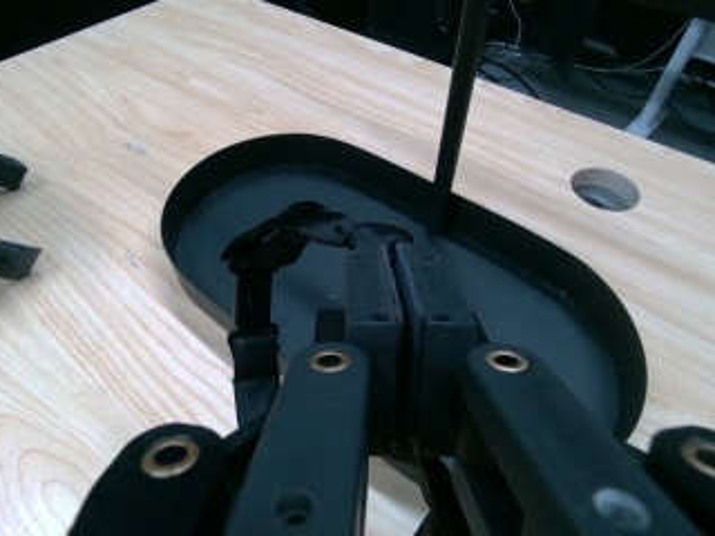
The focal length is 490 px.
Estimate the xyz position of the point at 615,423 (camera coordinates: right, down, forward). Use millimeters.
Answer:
(129, 77, 243)

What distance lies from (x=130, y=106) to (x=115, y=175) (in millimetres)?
99

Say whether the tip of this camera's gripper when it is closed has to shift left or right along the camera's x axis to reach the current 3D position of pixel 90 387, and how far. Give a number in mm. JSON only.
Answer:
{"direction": "left", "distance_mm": 150}

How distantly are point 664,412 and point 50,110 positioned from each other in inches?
20.35

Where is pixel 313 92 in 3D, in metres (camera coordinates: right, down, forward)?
(-0.041, -0.163, 0.451)

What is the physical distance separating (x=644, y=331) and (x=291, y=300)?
208 millimetres

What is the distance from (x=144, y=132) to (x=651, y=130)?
1560 mm

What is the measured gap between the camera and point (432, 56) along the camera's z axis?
160.6 cm

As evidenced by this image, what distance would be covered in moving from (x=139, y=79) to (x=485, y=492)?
0.504 metres

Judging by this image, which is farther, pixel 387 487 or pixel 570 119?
pixel 570 119

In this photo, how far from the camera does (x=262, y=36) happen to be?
20.57 inches

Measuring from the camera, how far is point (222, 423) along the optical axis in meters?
0.245

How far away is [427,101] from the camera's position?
1.446 ft

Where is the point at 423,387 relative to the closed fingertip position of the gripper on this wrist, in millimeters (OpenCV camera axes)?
(4, 13, -33)

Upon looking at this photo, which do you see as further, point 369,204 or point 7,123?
point 7,123

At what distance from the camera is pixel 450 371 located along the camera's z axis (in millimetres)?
79

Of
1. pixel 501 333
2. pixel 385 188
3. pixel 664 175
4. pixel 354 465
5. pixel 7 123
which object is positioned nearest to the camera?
pixel 354 465

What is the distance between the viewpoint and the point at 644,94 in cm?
165.6

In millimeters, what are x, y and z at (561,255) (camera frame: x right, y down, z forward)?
(117, -7, 280)

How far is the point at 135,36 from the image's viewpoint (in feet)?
1.708

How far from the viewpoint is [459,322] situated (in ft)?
0.255

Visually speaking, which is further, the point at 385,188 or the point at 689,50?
the point at 689,50

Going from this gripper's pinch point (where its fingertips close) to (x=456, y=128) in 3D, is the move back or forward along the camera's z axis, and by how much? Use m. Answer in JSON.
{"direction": "forward", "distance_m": 0.146}

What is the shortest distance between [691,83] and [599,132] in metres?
1.697

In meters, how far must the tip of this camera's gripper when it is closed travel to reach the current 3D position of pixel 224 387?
0.175

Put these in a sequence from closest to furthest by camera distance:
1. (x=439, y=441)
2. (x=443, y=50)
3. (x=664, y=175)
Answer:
(x=439, y=441) → (x=664, y=175) → (x=443, y=50)

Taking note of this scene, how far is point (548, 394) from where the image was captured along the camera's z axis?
0.063 m
